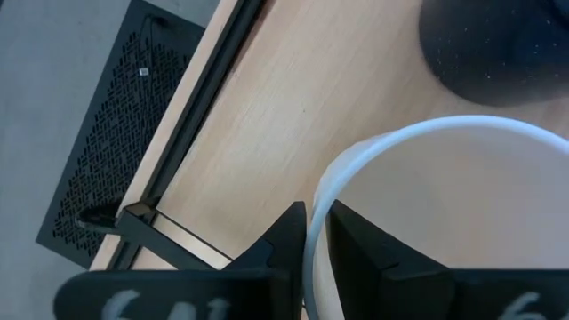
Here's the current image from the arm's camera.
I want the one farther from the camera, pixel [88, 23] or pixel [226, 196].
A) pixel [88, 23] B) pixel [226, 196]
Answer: A
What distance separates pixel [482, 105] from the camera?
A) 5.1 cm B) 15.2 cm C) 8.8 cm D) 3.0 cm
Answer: B
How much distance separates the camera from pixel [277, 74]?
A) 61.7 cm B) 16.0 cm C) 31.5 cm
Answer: B
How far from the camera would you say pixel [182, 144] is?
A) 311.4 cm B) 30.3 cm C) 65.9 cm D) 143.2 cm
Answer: B
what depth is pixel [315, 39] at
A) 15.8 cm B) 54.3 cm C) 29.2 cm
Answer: A
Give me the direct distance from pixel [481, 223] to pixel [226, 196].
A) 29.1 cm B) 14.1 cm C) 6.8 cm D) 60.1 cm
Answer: B
